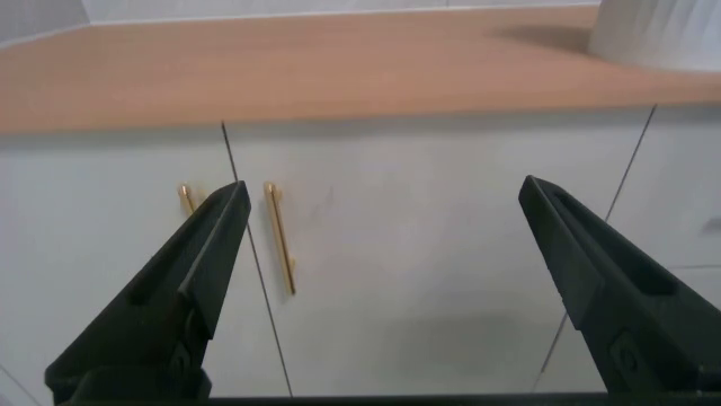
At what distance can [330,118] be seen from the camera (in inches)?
11.51

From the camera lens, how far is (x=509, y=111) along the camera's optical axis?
294 millimetres

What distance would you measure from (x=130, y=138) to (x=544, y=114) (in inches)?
13.79

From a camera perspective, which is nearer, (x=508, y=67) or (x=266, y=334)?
(x=508, y=67)

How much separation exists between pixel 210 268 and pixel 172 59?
0.452 metres

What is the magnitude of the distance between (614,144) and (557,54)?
0.129 m

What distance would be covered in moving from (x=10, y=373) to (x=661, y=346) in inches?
28.93

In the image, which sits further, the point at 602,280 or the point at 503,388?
the point at 503,388

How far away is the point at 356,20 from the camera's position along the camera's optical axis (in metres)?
0.652

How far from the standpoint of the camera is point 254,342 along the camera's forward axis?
484mm

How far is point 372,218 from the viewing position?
364mm

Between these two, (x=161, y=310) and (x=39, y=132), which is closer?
(x=161, y=310)

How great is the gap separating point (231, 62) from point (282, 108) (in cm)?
17.6

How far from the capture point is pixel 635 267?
3.31 inches

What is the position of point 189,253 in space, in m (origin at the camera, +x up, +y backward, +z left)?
(-0.011, -0.092, 0.042)

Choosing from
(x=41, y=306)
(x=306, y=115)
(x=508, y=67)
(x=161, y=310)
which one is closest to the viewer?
(x=161, y=310)

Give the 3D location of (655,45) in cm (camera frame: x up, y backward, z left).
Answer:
(14.3, -31.2, -26.2)

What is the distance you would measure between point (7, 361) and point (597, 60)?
816 millimetres

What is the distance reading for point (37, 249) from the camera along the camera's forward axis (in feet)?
1.230

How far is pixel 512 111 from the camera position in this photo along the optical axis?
294 millimetres

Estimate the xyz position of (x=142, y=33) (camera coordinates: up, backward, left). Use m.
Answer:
(0.304, -0.624, 0.373)

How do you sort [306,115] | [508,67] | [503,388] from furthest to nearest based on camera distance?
[503,388], [508,67], [306,115]

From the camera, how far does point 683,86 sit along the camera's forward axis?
29.6 centimetres
